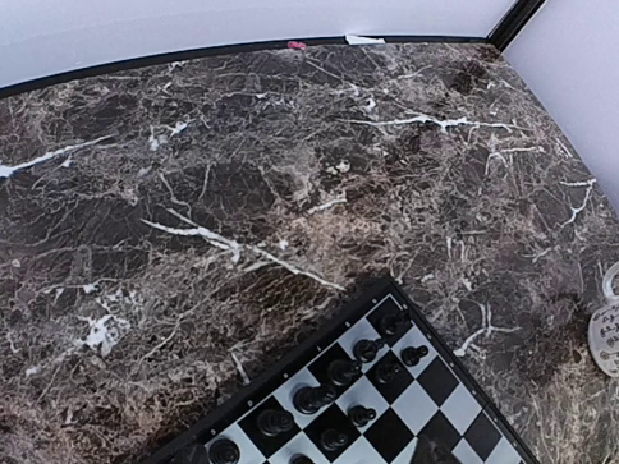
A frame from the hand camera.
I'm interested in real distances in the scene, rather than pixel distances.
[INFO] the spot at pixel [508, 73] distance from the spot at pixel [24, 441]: 0.79 m
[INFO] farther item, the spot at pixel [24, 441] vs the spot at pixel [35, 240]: the spot at pixel [35, 240]
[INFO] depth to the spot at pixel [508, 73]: 0.65 m
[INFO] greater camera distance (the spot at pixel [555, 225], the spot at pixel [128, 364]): the spot at pixel [555, 225]
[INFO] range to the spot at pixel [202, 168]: 0.36 m
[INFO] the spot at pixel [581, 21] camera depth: 0.60 m
